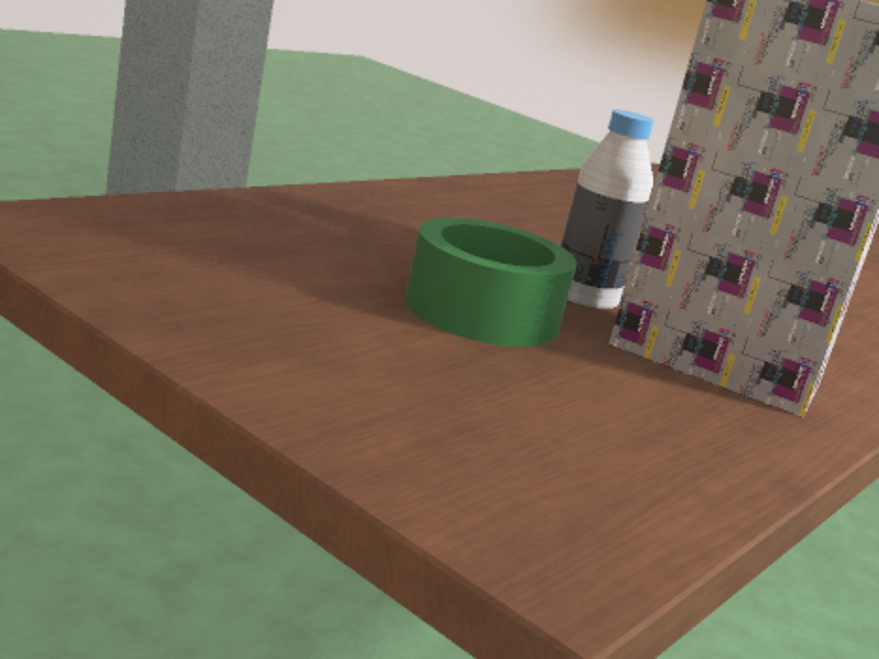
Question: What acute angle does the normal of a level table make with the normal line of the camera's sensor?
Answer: Around 69°.

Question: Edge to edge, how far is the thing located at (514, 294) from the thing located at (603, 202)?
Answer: Around 3.8 cm.

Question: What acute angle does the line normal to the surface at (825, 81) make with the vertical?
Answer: Around 90°.

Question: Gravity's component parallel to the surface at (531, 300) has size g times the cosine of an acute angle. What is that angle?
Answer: Around 0°.

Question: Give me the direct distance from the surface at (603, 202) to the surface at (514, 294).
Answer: Around 13.2 cm.

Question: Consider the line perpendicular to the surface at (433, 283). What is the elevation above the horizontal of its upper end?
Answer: Around 0°.

